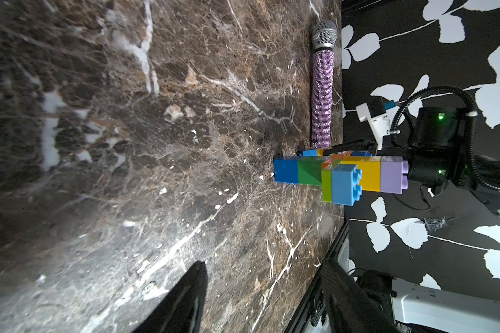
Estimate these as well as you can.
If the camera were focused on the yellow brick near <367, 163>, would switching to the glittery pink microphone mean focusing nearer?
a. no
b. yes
a. no
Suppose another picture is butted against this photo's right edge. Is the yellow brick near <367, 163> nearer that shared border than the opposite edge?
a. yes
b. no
a. yes
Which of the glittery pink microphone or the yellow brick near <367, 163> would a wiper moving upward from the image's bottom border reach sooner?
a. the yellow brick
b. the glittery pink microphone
a. the yellow brick
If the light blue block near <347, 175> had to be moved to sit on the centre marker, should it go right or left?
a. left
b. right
a. left
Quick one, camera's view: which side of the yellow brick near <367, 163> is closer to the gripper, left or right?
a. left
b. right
a. left
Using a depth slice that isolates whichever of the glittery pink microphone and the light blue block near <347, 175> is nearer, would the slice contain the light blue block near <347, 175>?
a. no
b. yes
b. yes
